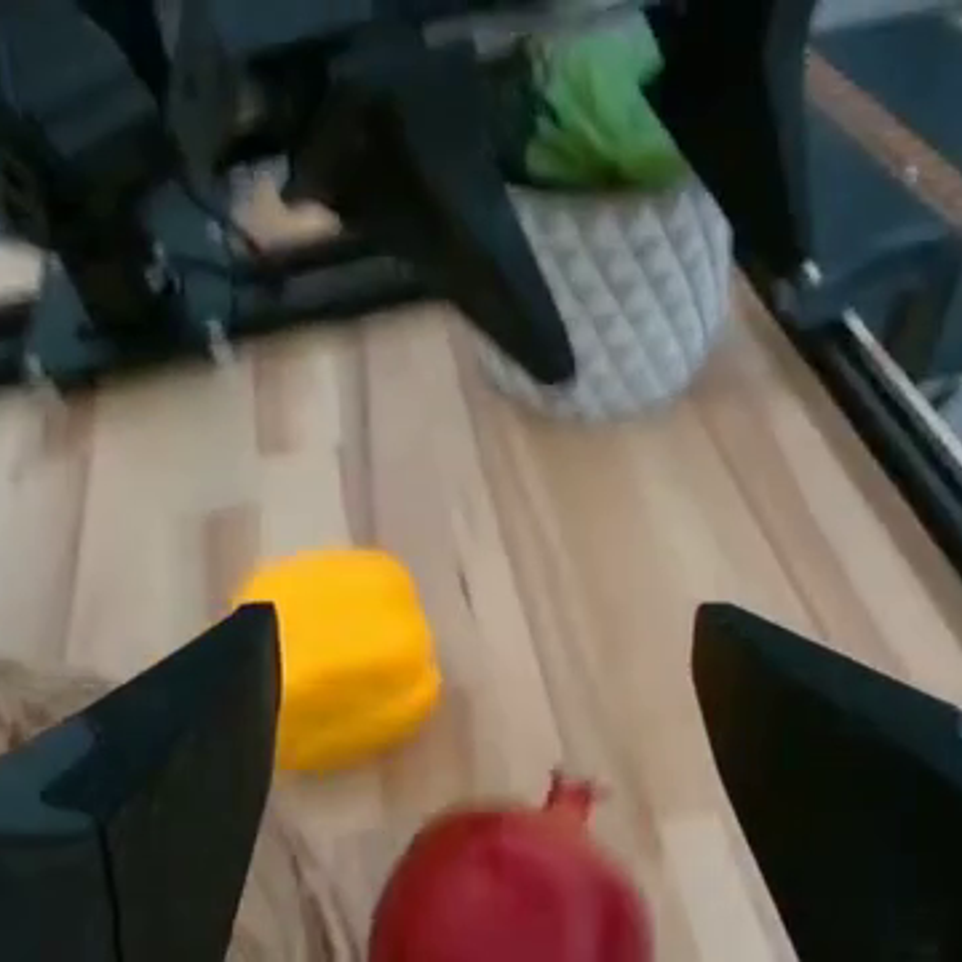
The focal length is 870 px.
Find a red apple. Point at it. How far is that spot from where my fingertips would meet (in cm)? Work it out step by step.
Where the fingertips would meet: pixel (503, 631), depth ~ 10.9 cm
Red apple: pixel (503, 896), depth ~ 23.8 cm
Ahead = object depth - fingertip depth = 23.8 - 10.9 = 12.9 cm
Right of the fingertips ~ 1.3 cm
Down from the fingertips ~ 9.5 cm
Distance = sqrt(ahead**2 + right**2 + down**2) = sqrt(12.9**2 + 1.3**2 + 9.5**2) = 16.1 cm
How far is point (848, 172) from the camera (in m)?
1.981
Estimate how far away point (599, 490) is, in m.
0.416
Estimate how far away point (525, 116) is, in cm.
36.6
